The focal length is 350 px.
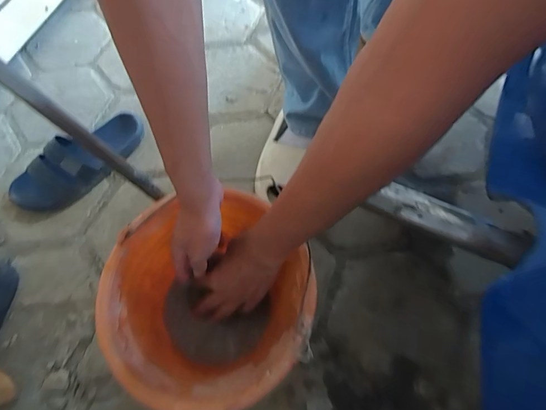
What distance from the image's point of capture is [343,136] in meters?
0.218

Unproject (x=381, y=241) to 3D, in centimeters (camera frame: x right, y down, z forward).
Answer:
(17.6, 5.9, 59.4)

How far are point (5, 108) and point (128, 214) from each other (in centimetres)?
38.3

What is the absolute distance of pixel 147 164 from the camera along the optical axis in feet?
2.018

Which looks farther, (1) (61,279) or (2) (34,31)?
(2) (34,31)

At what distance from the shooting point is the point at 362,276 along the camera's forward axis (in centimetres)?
55.9

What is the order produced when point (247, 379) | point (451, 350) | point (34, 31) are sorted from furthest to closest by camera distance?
point (34, 31)
point (451, 350)
point (247, 379)

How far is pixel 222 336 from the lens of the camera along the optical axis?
49.2cm

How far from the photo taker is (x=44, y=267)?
53.3cm

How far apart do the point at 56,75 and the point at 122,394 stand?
64.2 centimetres

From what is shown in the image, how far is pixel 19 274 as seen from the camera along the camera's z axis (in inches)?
20.63

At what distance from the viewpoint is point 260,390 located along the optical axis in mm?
344

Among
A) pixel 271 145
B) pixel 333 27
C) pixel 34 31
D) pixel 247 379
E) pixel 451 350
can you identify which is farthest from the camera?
pixel 34 31

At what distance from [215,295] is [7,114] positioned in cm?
59.7

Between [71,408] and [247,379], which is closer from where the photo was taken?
[247,379]

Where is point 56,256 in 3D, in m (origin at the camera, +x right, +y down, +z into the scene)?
(-0.356, 0.084, 0.542)

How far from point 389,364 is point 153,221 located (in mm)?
378

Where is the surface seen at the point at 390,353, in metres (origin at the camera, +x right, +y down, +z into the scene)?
(0.163, 0.207, 0.515)

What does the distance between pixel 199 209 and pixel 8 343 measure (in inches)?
15.78

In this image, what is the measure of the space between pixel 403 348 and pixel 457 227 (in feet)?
0.830

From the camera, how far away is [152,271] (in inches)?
18.29

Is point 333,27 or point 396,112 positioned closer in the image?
point 396,112

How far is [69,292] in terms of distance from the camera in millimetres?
518
